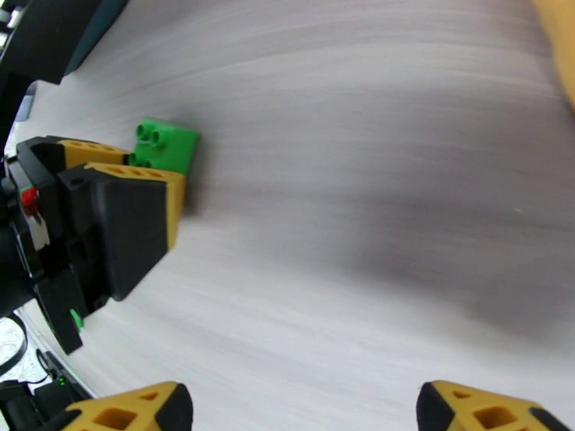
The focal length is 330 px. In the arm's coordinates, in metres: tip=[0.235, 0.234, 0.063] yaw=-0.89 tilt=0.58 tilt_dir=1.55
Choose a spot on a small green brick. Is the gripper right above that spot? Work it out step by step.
Small green brick: pixel (165, 146)
Where the gripper would land: (368, 341)
Error right in the picture ≈ -0.098 m
Error up in the picture ≈ 0.090 m
Picture right, in the arm's axes = (cos(yaw), sin(yaw)) = (cos(-0.89), sin(-0.89)) = (0.629, -0.777)
Picture up, in the arm's axes = (-sin(yaw), cos(yaw)) = (0.777, 0.629)
Move = error right * picture right + error up * picture up = -0.098 * (0.629, -0.777) + 0.090 * (0.777, 0.629) = (0.008, 0.133) m
New position = tip + move = (0.235, 0.234) + (0.008, 0.133) = (0.243, 0.367) m
Distance to move = sqrt(0.008^2 + 0.133^2) = 0.133 m
Lined up (within 0.02 m)? 0.133 >= 0.02, so no
